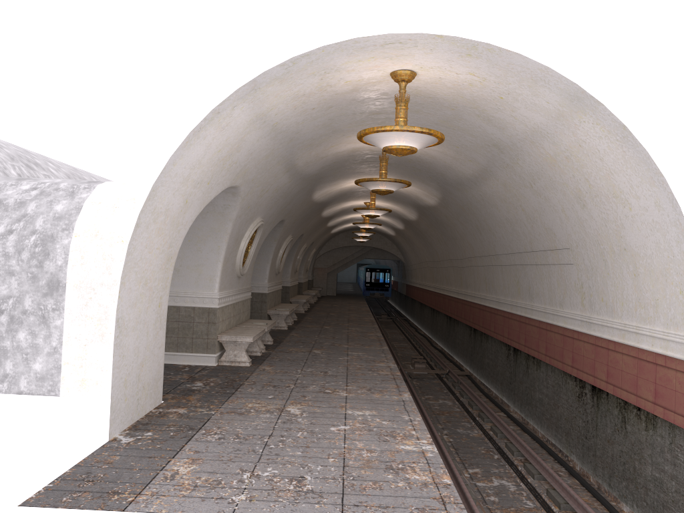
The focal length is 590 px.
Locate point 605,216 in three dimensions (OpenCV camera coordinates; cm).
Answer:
(319, -48, 717)

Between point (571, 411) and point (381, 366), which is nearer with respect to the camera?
point (571, 411)

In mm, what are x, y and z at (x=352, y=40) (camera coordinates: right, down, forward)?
(100, -2081, 5705)

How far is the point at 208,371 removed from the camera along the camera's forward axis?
9.39 meters

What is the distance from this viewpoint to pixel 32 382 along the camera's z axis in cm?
729

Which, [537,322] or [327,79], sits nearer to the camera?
[327,79]

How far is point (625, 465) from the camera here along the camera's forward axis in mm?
7273

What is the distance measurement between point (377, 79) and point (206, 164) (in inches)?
88.2

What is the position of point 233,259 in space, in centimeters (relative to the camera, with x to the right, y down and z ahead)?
(-198, 5, 1081)

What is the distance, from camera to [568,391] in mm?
9246

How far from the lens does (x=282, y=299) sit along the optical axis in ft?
72.1

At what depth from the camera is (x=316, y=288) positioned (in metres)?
34.3

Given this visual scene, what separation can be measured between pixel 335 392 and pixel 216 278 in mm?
3076

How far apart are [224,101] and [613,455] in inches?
253

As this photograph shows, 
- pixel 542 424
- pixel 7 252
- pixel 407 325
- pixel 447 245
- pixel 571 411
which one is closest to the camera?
pixel 7 252

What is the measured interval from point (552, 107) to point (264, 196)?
18.5 feet

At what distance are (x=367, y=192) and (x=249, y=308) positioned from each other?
6040 millimetres

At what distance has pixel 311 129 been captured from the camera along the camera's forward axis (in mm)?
8614

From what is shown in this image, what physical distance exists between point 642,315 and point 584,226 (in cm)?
156

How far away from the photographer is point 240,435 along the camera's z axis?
235 inches

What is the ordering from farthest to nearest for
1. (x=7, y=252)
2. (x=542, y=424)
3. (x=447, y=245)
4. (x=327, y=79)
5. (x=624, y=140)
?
(x=447, y=245)
(x=542, y=424)
(x=7, y=252)
(x=327, y=79)
(x=624, y=140)

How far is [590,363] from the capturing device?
8217mm

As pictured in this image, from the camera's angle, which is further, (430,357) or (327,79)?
(430,357)
